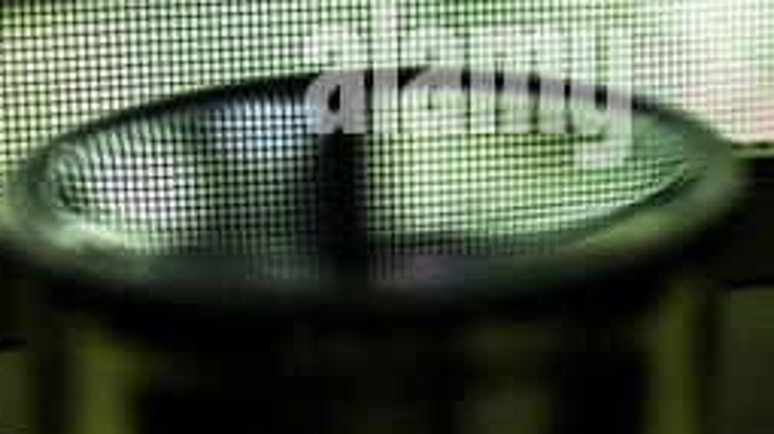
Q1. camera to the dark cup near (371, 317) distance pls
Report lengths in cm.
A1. 21.1cm or so.

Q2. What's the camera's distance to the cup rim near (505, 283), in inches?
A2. 8.4in from the camera.

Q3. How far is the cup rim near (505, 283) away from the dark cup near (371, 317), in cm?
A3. Around 1.3cm, point to point.

